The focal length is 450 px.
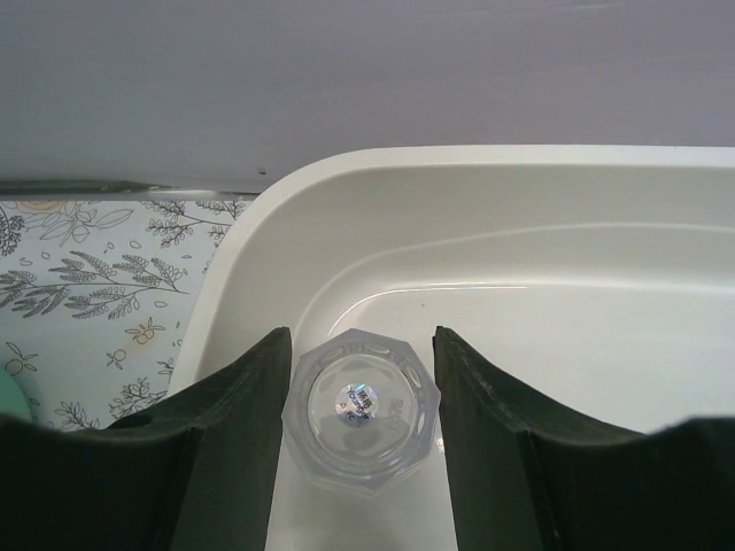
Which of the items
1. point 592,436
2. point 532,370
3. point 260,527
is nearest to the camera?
point 592,436

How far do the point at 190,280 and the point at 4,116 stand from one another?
0.105 meters

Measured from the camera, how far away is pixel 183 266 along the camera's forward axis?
23.1 cm

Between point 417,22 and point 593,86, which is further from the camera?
point 593,86

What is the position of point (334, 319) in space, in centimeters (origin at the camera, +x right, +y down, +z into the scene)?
(-1.5, 1.8, 21.1)

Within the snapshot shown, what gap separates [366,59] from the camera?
6.55 inches

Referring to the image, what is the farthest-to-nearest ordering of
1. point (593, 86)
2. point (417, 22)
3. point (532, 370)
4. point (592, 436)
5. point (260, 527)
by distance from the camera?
point (532, 370) → point (593, 86) → point (417, 22) → point (260, 527) → point (592, 436)

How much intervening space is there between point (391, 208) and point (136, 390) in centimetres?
14.9

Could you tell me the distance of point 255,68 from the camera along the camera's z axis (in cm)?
17.0

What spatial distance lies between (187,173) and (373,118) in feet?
0.346

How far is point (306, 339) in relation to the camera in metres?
0.202

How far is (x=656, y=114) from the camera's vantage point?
0.640 ft

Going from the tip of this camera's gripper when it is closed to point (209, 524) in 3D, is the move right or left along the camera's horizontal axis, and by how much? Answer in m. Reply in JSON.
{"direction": "left", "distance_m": 0.024}

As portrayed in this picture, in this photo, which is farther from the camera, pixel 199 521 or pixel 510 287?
pixel 510 287

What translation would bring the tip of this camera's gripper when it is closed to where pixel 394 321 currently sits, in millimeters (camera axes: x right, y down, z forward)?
(14, 1, 66)

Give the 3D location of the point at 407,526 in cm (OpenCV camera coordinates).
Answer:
(1.7, 10.4, 19.0)

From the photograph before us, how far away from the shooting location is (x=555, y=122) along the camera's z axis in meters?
0.199

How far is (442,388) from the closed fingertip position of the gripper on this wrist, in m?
0.033

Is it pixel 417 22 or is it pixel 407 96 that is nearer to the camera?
pixel 417 22

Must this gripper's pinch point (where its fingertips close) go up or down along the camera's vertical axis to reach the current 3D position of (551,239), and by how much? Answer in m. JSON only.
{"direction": "up", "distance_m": 0.037}

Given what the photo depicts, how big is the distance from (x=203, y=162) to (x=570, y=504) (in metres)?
0.220

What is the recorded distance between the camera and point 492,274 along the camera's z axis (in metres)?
0.216

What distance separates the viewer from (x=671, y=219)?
18.2 cm

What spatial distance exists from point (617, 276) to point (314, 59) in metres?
0.168

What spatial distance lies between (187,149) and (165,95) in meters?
0.036

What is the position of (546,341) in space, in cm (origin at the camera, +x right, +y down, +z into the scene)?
(8.4, 2.9, 21.1)

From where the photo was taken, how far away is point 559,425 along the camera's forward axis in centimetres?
7.1
